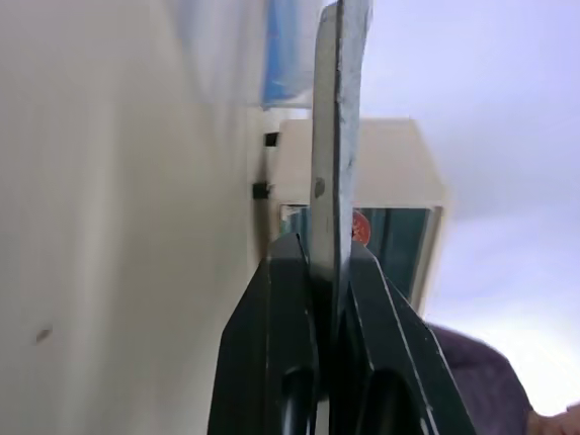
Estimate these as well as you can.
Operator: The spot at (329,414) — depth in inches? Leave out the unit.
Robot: 2.6
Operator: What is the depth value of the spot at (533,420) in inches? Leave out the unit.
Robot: 35.5
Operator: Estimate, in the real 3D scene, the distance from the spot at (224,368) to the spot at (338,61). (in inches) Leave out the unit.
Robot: 2.0
